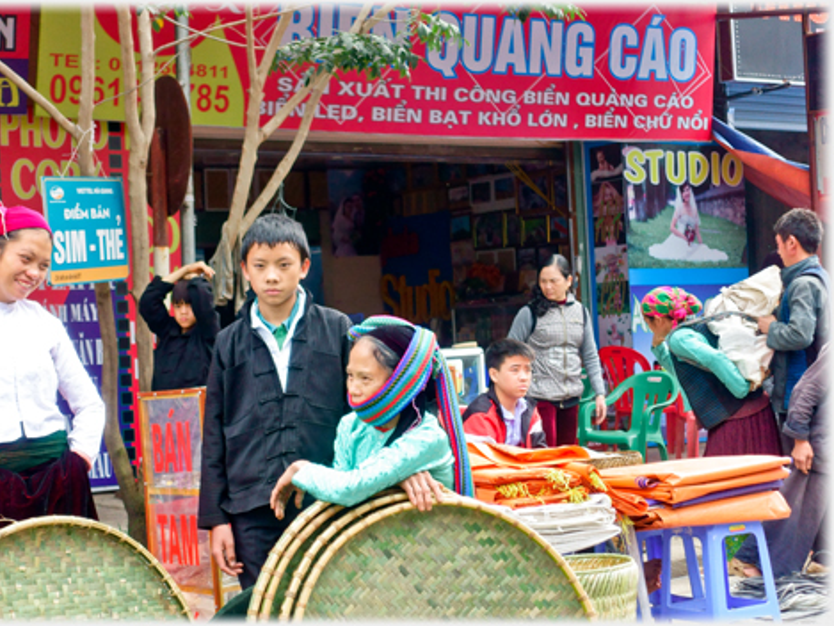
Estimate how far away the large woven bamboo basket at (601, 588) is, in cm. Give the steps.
Edges: (570, 568), (637, 568)
Physical size ≈ 20.1 cm
Size in the image = 637 - 570 = 67 px
Focal length ≈ 1040 px
Distance = focal length · physical size / size in the image = 1040 · 20.1 / 67 = 312.0 cm
